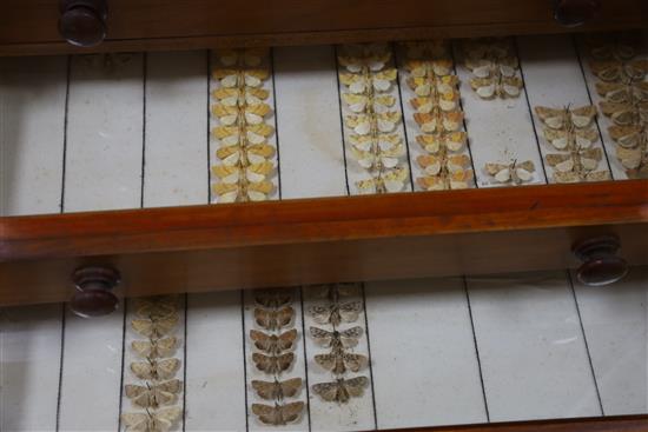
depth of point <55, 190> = 82.5cm
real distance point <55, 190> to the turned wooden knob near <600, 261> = 30.5cm
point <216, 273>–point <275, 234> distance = 4.7cm
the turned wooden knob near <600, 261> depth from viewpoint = 77.3cm
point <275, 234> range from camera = 76.0cm
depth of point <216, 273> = 78.7cm
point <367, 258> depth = 78.6cm
